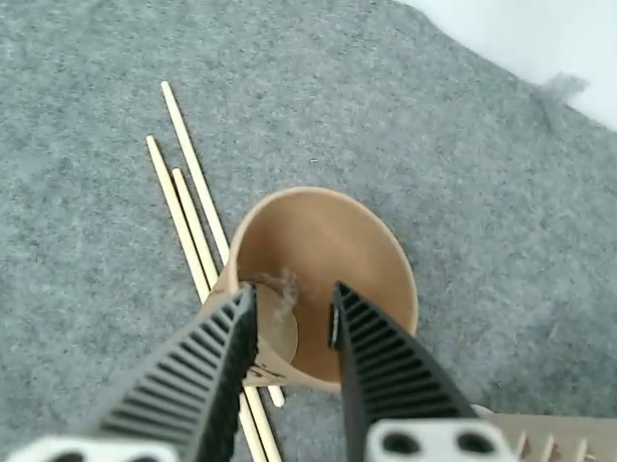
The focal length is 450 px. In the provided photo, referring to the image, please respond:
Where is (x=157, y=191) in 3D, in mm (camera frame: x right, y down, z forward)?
(-87, -23, 261)

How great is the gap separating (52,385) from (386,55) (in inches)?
11.25

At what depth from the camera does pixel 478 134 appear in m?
0.321

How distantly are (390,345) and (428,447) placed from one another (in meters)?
0.031

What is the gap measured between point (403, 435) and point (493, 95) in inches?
12.29

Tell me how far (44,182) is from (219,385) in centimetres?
21.2

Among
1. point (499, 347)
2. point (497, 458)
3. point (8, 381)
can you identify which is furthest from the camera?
point (499, 347)

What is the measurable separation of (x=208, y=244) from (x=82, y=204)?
72 mm

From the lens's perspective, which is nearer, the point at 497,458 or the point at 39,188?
the point at 497,458

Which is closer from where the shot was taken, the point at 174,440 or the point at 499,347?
the point at 174,440

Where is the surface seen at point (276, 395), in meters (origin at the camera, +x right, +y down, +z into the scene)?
(-0.017, 0.087, 0.239)

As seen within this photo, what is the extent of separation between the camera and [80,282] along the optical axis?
23.7 cm

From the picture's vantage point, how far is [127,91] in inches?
10.94

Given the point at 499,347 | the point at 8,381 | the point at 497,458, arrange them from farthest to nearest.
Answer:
the point at 499,347
the point at 8,381
the point at 497,458

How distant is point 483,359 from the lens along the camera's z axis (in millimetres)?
279

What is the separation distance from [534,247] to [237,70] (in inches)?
9.01

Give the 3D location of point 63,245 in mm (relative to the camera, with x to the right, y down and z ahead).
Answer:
(-131, 8, 243)

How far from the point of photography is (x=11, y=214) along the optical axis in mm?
245

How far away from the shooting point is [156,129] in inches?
10.77

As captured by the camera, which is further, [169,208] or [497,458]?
[169,208]

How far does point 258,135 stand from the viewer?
285mm

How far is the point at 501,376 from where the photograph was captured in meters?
0.278

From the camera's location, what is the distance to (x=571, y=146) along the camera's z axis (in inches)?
13.27
